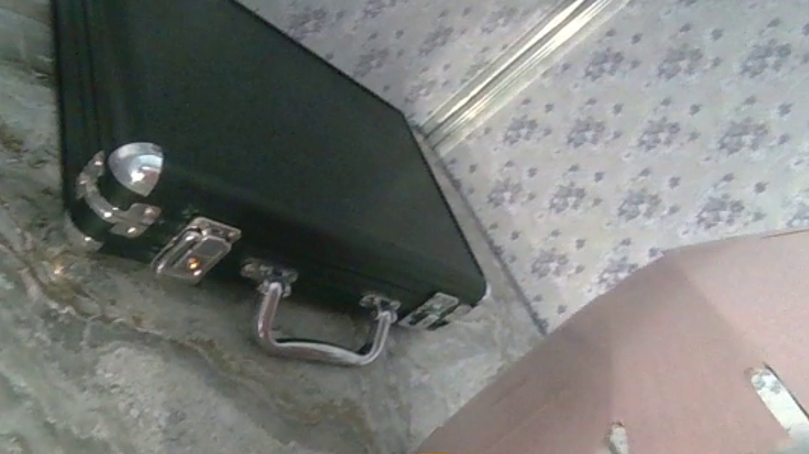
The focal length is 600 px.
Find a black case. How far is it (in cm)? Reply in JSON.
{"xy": [257, 158], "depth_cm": 30.3}
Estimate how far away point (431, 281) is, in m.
0.40
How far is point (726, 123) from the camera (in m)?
0.67
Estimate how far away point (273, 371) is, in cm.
32.2
